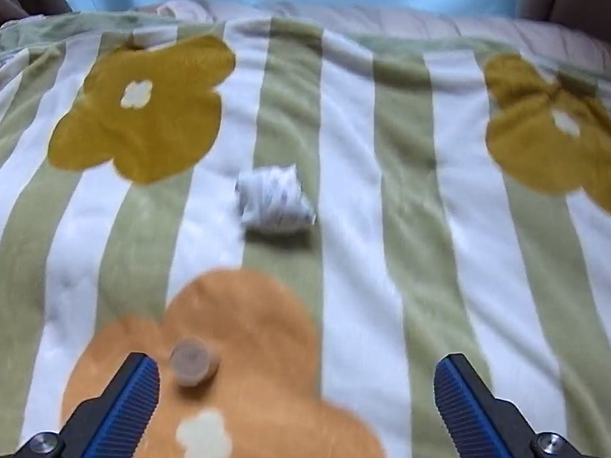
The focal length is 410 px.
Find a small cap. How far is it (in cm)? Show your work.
Pixel: (192, 361)
Endpoints: (184, 339), (203, 384)
Span in pixels = sqrt((203 - 184)^2 + (384 - 339)^2) = 49 px
Physical span: about 3.8 cm
Distance from the camera = focal length * physical span / span in pixels = 410 * 3.8 / 49 = 31.8 cm
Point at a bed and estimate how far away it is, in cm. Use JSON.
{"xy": [425, 264], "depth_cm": 36.5}
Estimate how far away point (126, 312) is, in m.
0.340
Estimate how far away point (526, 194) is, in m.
0.375
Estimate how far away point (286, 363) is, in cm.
31.7
